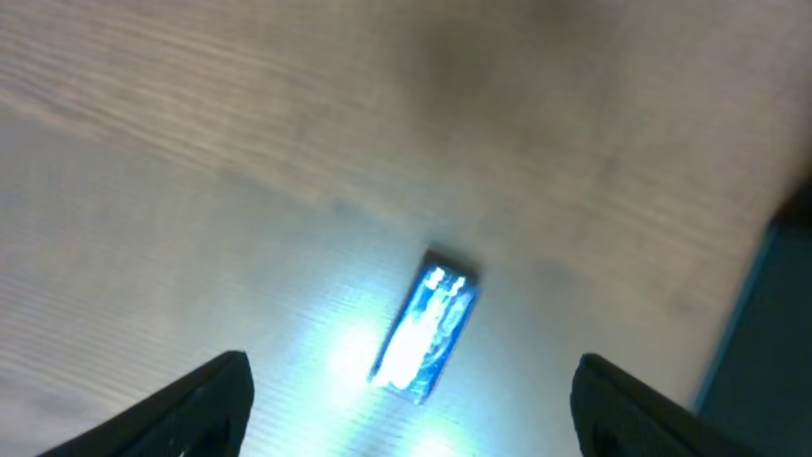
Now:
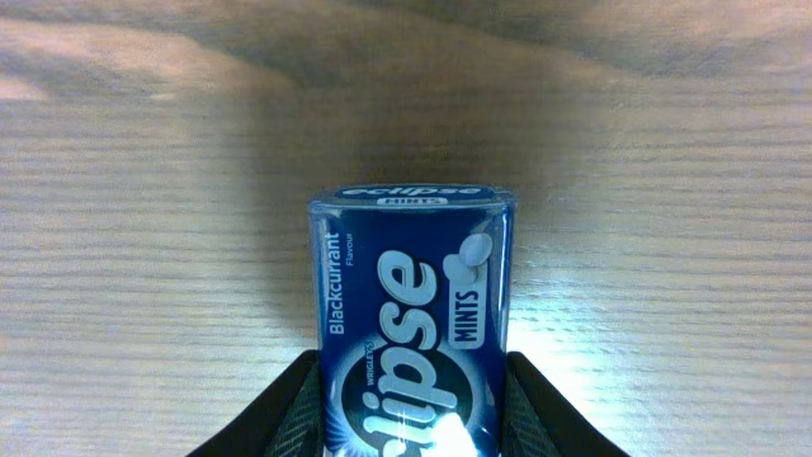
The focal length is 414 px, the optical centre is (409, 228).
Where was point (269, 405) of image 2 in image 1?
on the gripper
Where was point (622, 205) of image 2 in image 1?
[523, 321]
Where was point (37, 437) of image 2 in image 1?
[250, 341]
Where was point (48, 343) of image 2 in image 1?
[279, 302]
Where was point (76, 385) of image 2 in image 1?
[280, 323]
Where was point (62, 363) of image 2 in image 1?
[280, 312]
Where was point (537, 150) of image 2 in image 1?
[498, 292]
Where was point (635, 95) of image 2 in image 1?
[536, 284]
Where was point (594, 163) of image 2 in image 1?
[517, 303]
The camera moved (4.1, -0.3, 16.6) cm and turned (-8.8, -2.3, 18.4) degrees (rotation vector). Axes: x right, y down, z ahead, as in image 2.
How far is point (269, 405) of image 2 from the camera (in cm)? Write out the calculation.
Same point in image 1: it moves with the camera, so can't triangulate
Estimated depth ≈ 6.8 cm
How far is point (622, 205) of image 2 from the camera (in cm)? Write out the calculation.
Same point in image 1: (523, 321)
Lens distortion: small
Without the rotation = (523, 321) rotated by (8.8, 2.3, -18.4) degrees = (552, 215)
Parallax in x = 552 - 622 = -70 px
Pixels from centre = 552 - 409 = 143 px
Depth = (focal length * move right - pixels from centre * move ahead) / parallax = (414 * 4.1 - 143 * 16.6) / (-70) = (1697.4 - 2373.8) / (-70) = -676.4 / (-70) = 9.7 cm
